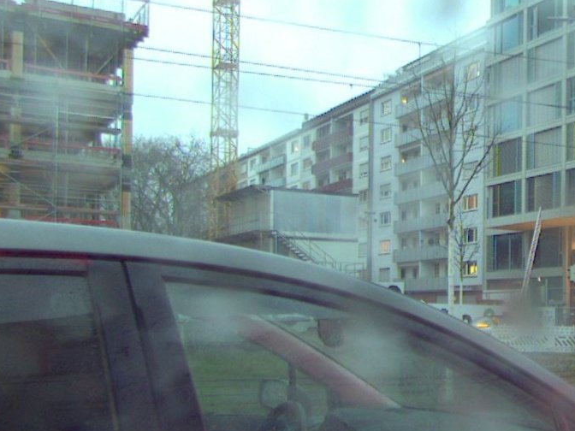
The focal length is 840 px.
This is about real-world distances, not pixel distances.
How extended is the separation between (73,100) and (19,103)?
3.59m

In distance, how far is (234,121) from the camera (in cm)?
6809

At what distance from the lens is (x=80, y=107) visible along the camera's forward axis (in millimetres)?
49166

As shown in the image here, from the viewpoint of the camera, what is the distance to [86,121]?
43.8 meters

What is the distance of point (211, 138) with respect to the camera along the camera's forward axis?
225 ft

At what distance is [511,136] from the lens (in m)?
63.6

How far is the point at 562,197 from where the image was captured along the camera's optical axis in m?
57.8

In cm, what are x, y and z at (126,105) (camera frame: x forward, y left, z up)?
(4632, 829, 542)

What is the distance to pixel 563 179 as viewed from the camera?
57.8 m

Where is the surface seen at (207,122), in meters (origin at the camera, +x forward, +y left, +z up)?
(68.72, 6.08, 6.88)

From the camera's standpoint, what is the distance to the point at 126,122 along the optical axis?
152ft

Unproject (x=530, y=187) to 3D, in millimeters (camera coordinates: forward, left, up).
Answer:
(61209, -18061, 2032)

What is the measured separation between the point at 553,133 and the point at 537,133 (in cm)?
161

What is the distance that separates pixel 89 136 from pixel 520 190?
30.5 metres

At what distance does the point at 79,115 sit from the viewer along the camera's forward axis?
2009 inches

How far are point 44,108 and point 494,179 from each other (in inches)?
1409
